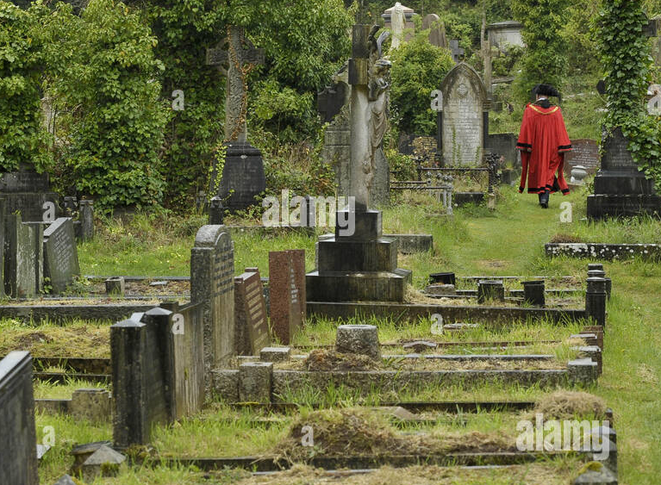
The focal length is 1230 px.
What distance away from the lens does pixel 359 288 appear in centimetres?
1424

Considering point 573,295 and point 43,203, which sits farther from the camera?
point 43,203

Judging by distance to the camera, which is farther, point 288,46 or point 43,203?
point 288,46

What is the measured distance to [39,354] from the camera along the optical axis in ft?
36.8

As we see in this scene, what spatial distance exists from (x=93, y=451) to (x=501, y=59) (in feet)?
127

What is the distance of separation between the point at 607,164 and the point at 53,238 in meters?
9.98

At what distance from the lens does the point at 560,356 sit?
35.5 feet

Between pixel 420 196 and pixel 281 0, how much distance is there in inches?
246

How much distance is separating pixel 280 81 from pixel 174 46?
2805mm

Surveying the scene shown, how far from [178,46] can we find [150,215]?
6278mm

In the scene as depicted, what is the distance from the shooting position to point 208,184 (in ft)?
82.8

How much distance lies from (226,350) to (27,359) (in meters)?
4.01

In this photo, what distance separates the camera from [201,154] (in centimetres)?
2664

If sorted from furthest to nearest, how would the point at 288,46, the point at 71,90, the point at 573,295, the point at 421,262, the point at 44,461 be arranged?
the point at 288,46, the point at 71,90, the point at 421,262, the point at 573,295, the point at 44,461

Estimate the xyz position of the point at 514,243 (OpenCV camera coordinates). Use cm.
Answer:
(318, 2, 2123)

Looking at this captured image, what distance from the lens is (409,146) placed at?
30.8 m

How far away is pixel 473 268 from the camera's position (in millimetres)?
18508

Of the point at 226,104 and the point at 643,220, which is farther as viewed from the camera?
the point at 226,104

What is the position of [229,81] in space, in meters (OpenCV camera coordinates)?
(-2.20, -3.51, 26.76)

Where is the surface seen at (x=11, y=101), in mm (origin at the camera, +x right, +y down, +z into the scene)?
(-5592, -2478, 21458)

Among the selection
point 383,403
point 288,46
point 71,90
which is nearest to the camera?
point 383,403

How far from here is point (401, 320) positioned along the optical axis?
13603 millimetres

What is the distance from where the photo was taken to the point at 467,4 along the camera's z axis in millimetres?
54371
